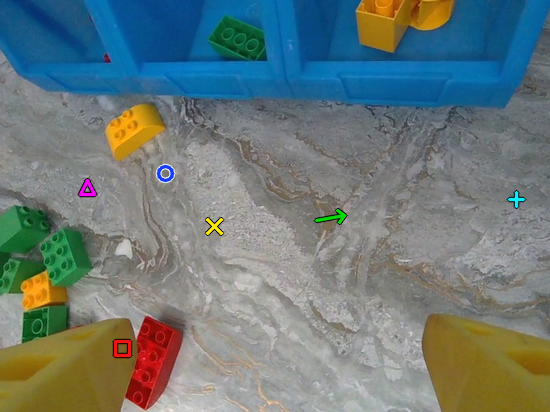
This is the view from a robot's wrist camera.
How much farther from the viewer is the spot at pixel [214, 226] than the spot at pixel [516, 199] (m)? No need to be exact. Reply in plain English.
It's 0.07 m farther away.

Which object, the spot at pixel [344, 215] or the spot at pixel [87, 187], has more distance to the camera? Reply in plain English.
That would be the spot at pixel [87, 187].

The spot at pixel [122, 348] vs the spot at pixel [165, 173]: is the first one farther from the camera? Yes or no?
No.

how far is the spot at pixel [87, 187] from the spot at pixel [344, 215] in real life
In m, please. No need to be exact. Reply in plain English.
Roughly 0.28 m.

